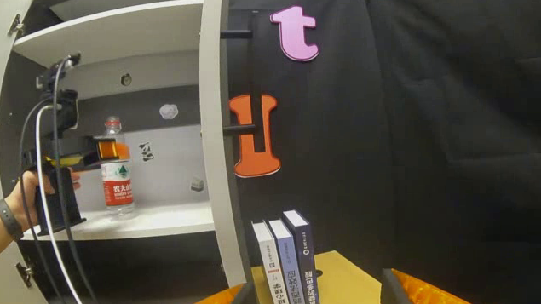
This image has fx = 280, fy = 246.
1. How far away does the spot at [320, 236] sit from the point where this was shot?
It's 104.3 cm away.
2. What's the depth to the spot at [122, 216]?
It's 54.4 cm away.
3. how far between the spot at [343, 205] and the spot at [280, 260]
I'd say 52.6 cm.
4. Estimate depth: the spot at [280, 260].
That's 61.6 cm.
